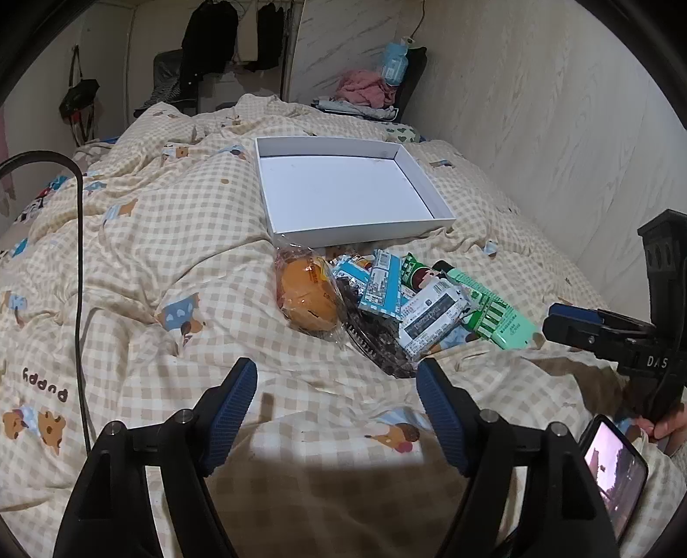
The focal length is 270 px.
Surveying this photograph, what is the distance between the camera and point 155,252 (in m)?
0.232

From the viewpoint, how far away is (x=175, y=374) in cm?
13.2

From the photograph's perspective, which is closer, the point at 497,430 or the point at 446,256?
the point at 497,430

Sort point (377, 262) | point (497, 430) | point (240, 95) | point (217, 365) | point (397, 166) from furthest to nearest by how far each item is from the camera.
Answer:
point (240, 95)
point (397, 166)
point (377, 262)
point (217, 365)
point (497, 430)

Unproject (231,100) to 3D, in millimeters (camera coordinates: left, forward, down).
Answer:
(952, 1795, -1575)

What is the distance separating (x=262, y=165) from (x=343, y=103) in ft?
3.638

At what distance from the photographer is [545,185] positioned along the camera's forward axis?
61.5 centimetres

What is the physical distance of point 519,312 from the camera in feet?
0.857

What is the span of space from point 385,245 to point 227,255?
0.205 meters

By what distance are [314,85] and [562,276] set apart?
1.887 m

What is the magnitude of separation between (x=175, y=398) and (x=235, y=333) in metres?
0.070

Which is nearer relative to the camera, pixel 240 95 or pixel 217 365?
pixel 217 365

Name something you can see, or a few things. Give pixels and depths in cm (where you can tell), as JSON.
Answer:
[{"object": "black-and-white wrapped bar", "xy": [431, 321], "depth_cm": 25.6}, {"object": "dark crinkled clear packet", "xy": [377, 344]}, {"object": "cream checked quilt", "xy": [168, 239], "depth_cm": 24.2}, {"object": "shallow white cardboard box", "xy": [343, 187], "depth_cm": 39.5}, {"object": "blue-and-white snack packet", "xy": [380, 281], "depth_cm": 27.9}]

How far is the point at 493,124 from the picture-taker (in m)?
0.776

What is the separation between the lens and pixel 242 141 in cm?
37.8

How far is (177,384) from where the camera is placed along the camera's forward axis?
12.9 centimetres

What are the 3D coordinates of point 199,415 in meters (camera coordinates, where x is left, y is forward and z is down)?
(0.048, 0.071, 0.045)

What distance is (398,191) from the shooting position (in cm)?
42.7
